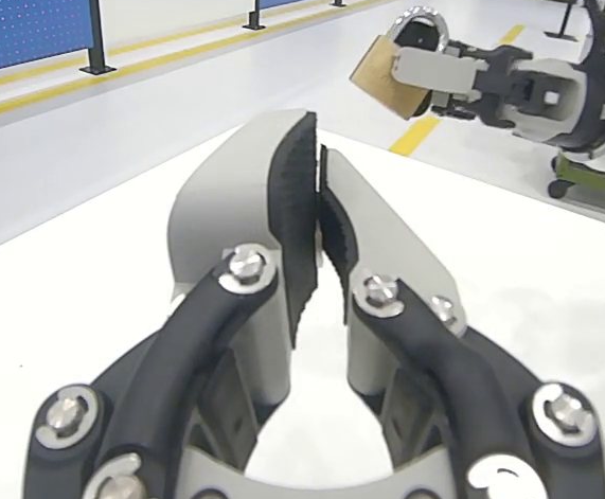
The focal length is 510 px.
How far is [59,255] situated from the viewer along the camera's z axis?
0.544 meters

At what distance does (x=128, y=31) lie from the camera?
2700mm

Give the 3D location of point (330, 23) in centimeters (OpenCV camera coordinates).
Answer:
(21.1, -178.0, 380.1)

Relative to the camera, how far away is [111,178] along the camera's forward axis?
5.875ft

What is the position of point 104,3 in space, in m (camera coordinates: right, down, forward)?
(-1.030, -1.254, 2.480)

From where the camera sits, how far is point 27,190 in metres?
1.674

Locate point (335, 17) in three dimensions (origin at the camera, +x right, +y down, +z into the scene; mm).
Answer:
(265, -1922, 3978)

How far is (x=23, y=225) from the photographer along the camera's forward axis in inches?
60.83

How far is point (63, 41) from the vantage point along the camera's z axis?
2.366 metres

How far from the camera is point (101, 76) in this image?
2.440 m

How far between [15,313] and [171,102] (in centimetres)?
201.0

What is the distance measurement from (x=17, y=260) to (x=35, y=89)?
208.8 cm

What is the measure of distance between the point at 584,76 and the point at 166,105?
223.0 centimetres

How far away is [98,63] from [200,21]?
910mm

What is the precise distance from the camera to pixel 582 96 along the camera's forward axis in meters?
0.288

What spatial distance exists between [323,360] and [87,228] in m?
0.309

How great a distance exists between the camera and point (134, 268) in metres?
0.538

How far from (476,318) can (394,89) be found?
0.954 ft
